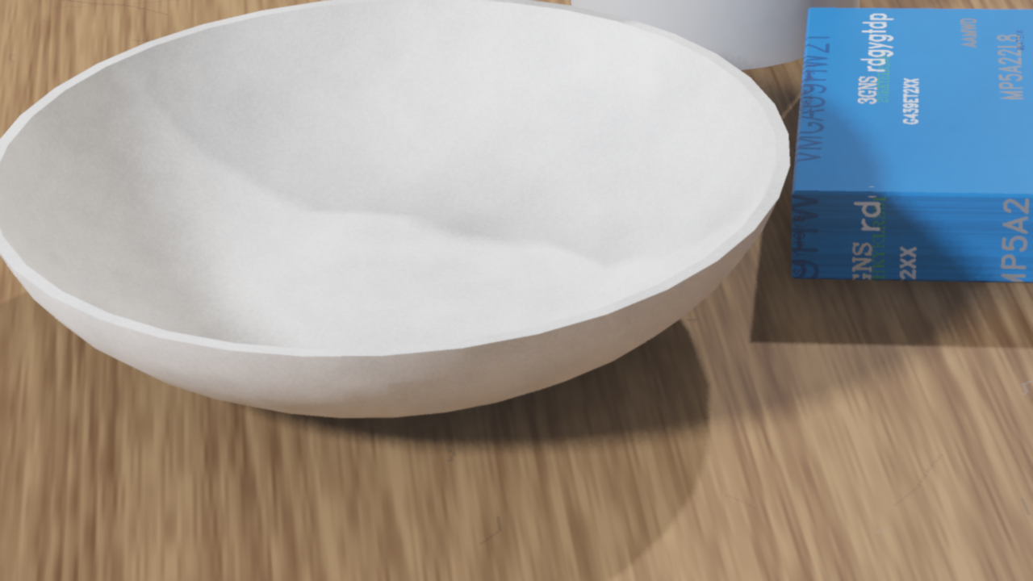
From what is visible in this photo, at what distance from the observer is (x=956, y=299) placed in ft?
2.386

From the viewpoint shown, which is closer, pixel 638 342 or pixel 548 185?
pixel 638 342

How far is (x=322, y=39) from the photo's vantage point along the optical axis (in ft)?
2.594

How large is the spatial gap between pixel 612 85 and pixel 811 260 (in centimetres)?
7.3

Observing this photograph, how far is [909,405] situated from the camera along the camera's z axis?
68.6 centimetres

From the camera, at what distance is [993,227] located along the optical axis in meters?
0.726

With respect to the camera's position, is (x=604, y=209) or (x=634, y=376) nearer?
(x=634, y=376)

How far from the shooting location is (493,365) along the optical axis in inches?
25.26

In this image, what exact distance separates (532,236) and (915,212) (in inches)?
3.68

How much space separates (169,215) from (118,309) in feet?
0.156

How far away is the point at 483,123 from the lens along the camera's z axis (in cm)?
78.4

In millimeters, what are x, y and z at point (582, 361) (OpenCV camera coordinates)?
(14, 15, 656)

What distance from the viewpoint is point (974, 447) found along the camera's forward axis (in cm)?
67.0

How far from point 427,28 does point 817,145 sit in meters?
0.109

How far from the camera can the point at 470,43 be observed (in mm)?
790

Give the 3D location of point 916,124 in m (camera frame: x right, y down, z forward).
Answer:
(0.097, -0.040, 0.756)

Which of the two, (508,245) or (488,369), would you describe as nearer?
(488,369)
